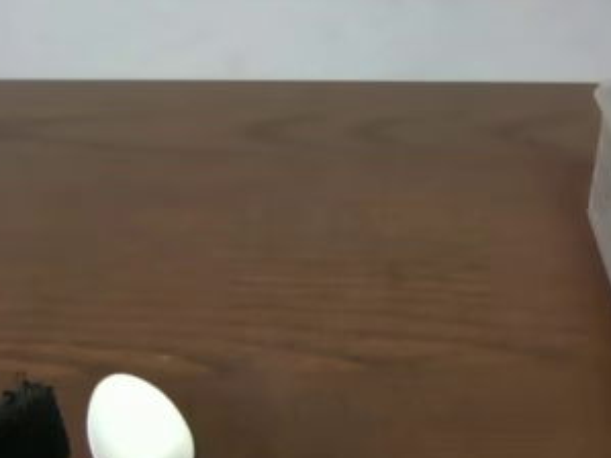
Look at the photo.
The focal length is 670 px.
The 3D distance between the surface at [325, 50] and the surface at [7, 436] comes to 0.537 meters.
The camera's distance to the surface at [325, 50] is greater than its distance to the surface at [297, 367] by 0.259 meters.
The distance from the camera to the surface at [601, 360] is 0.326 meters.
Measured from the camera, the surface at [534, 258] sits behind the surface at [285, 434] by 0.096 meters.
